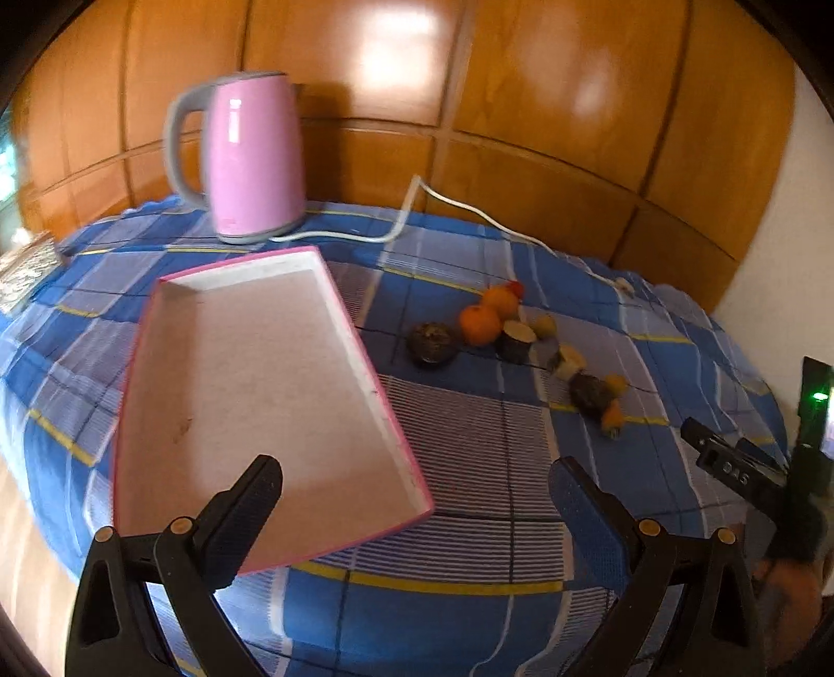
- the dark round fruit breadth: 4.4 centimetres.
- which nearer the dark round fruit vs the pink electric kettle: The dark round fruit.
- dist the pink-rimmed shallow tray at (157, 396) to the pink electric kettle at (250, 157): 29.5 centimetres.
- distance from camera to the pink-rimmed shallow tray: 18.3 centimetres.
